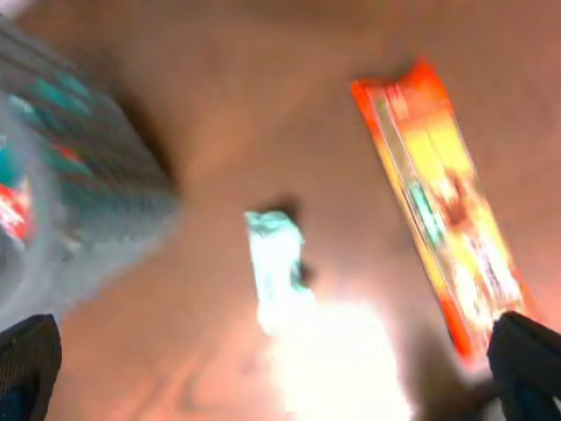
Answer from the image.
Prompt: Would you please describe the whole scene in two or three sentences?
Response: A blurry view looks down on a brown surface where a long orange and yellow packet and a small pale blue one lie apart from each other. A grey container with some red and teal items inside is at the left, and dark gripper tips show at the lower corners. A bright patch of light reflects off the surface near the bottom.

Prompt: Given 31 cm, is the small light blue packet near [276, 263] nearer the camera than that? True or false?
Response: false

Prompt: How much farther away does pixel [151, 54] sit than pixel [127, 153]?
Response: 9.1 cm

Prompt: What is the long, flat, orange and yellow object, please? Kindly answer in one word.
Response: Packet

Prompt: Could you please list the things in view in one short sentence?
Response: There is an orange and yellow packet, a small pale blue packet, a grey container with things inside, a brown surface and dark gripper tips.

